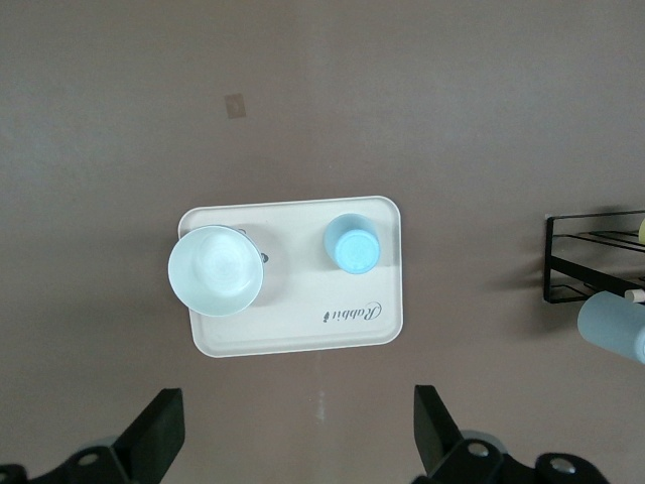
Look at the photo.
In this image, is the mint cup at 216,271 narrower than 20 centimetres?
yes

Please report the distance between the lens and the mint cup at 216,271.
53.5 centimetres

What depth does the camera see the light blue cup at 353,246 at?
43.6 centimetres

